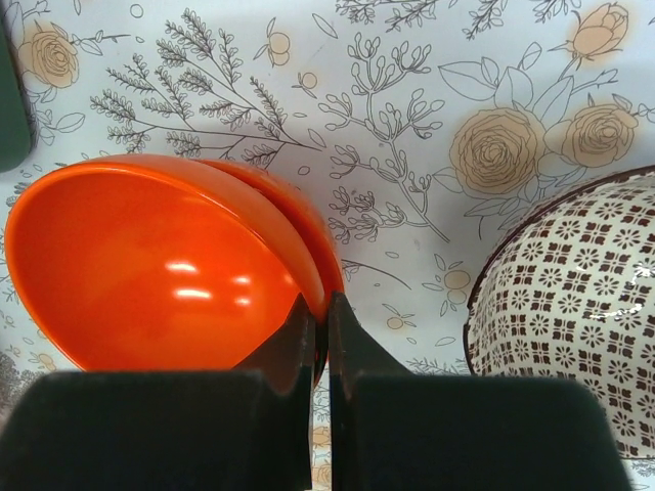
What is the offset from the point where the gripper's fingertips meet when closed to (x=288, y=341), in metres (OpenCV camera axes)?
(-0.008, 0.003, -0.053)

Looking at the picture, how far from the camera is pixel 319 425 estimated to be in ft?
0.317

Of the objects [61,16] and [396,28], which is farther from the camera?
[61,16]

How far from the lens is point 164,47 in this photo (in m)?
0.187

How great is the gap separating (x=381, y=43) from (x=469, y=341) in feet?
0.413

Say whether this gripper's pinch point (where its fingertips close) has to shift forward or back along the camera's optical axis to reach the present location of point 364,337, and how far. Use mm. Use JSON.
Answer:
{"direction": "back", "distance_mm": 50}

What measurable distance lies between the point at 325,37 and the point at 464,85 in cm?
6.2

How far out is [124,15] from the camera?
7.25 inches

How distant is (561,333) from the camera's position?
0.619 ft

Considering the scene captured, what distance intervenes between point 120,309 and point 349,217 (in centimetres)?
11.2

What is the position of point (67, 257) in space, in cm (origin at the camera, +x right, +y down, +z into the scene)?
(-9.6, 0.3, 14.7)

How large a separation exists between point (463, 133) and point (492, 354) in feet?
0.314

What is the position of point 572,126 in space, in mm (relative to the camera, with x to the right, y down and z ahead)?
(103, -52, 167)

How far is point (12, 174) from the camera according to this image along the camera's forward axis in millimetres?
232

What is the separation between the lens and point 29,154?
0.737ft

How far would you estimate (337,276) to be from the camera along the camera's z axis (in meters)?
0.150

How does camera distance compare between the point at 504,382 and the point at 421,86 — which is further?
the point at 421,86

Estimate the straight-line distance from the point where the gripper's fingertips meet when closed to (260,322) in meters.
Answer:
0.039

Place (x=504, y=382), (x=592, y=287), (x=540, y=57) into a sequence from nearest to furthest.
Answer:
(x=504, y=382) < (x=540, y=57) < (x=592, y=287)

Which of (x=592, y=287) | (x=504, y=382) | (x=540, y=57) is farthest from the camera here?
(x=592, y=287)

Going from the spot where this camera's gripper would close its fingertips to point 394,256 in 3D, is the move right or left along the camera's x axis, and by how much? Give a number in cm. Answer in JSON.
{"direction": "right", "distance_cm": 3.6}

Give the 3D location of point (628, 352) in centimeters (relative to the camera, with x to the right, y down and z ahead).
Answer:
(13.5, 4.6, 17.9)

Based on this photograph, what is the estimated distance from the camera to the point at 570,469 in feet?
0.096

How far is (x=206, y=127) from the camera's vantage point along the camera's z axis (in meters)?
0.198

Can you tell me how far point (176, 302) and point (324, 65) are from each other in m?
0.122

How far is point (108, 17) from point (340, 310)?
0.178m
